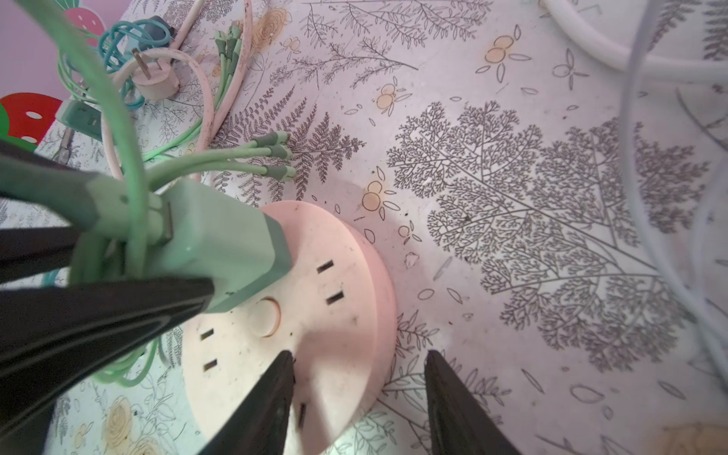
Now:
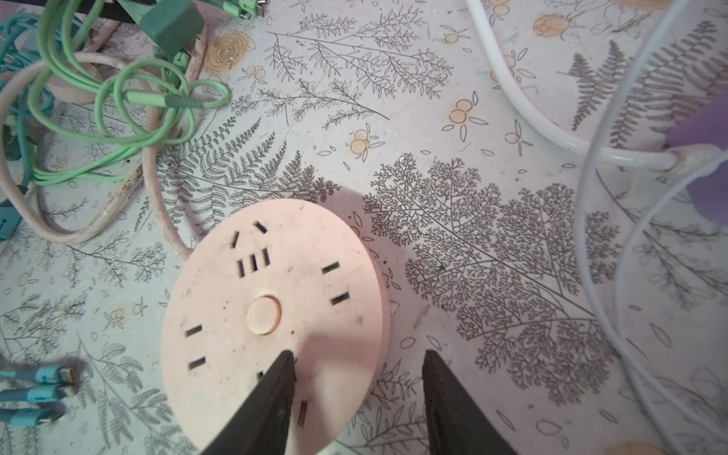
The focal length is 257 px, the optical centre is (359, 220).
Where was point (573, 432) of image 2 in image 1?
[619, 402]
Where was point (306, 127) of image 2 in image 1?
[335, 89]
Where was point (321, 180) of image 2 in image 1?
[347, 138]
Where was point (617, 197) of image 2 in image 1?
[709, 126]
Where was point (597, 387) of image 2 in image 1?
[658, 355]
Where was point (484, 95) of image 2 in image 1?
[529, 27]
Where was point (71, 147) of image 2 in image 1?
[151, 129]
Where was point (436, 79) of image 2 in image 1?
[472, 18]
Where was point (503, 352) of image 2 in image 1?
[534, 308]
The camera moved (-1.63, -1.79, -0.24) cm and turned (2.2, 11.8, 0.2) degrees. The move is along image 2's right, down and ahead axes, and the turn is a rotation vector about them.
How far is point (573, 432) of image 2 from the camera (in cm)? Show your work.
Same point in image 1: (619, 402)
Lens distortion: small, but non-square pixels can throw off triangulation
Estimated depth ≈ 9.8 cm
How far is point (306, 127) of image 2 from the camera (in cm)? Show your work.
Same point in image 1: (335, 89)
Lens distortion: small, but non-square pixels can throw off triangulation
Estimated depth ≈ 17.1 cm
